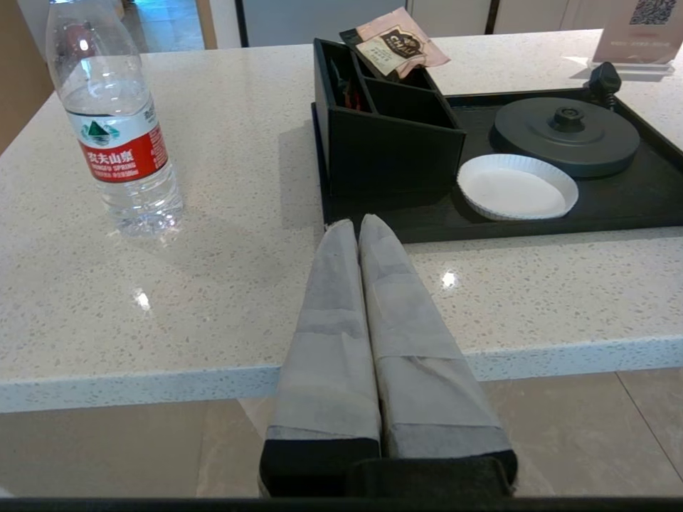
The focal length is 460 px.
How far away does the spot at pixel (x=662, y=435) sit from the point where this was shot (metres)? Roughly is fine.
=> 1.21
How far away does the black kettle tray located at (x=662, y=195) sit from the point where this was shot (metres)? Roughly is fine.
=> 0.44
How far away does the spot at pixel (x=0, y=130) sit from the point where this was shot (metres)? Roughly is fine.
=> 2.16
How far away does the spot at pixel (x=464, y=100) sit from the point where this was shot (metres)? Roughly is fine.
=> 0.57
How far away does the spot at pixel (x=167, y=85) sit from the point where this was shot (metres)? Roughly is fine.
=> 0.65
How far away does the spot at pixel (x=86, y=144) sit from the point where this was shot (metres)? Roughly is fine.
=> 0.34
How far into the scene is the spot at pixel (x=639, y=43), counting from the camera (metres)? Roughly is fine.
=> 0.65
